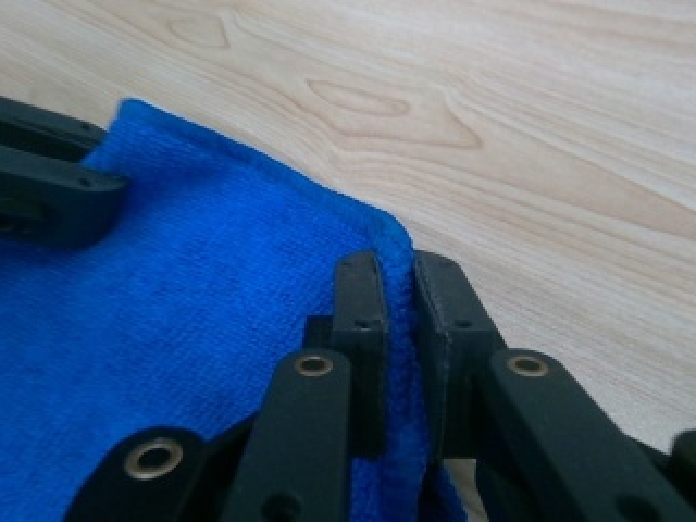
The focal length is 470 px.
- Report the depth value at the spot at pixel <594, 264>. Report lengths in inches. Round it.
- The scene depth at the spot at pixel <594, 264> is 5 inches.
- Report the depth value at the spot at pixel <412, 366>. Report lengths in inches. Round it.
- The scene depth at the spot at pixel <412, 366> is 3 inches.
- Report the depth value at the spot at pixel <155, 251>. Report lengths in inches. Round it.
- The scene depth at the spot at pixel <155, 251> is 4 inches.
- Report the depth value at the spot at pixel <496, 453>. Report lengths in inches. Round it.
- The scene depth at the spot at pixel <496, 453> is 3 inches.
- Report the depth value at the spot at pixel <240, 407>. Report lengths in inches. Round it.
- The scene depth at the spot at pixel <240, 407> is 4 inches.
- Report the depth value at the spot at pixel <159, 207>. Report lengths in inches. Round it.
- The scene depth at the spot at pixel <159, 207> is 5 inches.
- How far into the scene is the spot at pixel <212, 262>, counting from the camera? Report lengths in inches. Round it.
- The distance between the lens and the spot at pixel <212, 262> is 4 inches.
- Measure the spot at pixel <594, 264> to the spot at pixel <155, 251>, straight line. Report lengths in inches. Round it.
- The distance separating the spot at pixel <594, 264> and the spot at pixel <155, 251> is roughly 4 inches.
